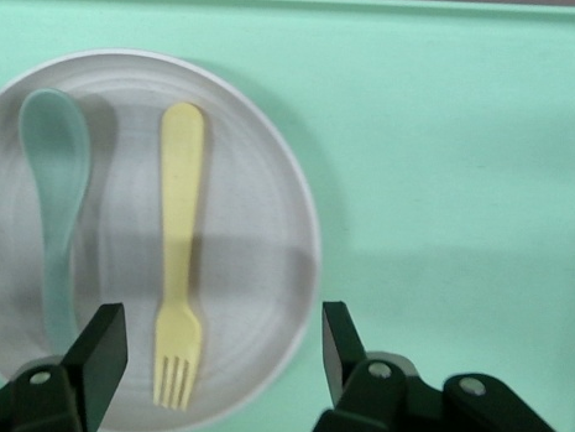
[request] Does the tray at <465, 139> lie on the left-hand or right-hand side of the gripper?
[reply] Right
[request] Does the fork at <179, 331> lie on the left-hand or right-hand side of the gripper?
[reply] Left
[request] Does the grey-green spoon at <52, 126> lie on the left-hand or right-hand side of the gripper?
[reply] Left
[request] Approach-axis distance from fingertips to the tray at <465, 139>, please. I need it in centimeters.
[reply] 8.1 centimeters
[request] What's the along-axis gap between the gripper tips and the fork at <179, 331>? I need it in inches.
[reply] 3.5 inches
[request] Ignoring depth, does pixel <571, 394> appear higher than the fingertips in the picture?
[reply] No
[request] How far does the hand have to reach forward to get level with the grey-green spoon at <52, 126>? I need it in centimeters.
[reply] 9.4 centimeters
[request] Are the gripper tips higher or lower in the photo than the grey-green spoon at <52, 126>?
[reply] Lower
